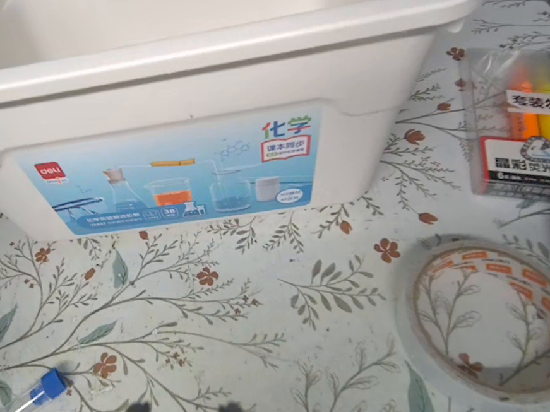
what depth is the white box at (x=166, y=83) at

19.9 centimeters

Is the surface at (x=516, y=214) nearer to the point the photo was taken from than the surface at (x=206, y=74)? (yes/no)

No

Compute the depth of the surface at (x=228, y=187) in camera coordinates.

28.6 centimeters

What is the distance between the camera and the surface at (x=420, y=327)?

26.9 centimeters

